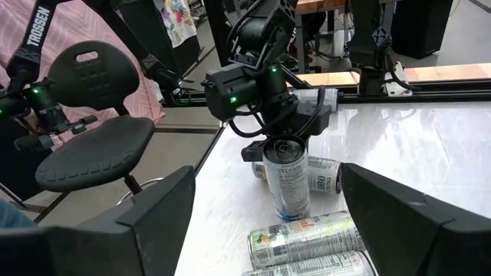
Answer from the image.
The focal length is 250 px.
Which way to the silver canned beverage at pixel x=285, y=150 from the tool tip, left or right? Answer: right
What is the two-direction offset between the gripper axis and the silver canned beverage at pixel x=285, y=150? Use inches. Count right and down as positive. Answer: (1.6, 2.8)
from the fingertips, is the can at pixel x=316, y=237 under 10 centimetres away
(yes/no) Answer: No
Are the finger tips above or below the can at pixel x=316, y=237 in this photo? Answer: Above
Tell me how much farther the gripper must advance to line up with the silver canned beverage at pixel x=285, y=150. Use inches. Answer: 7.6
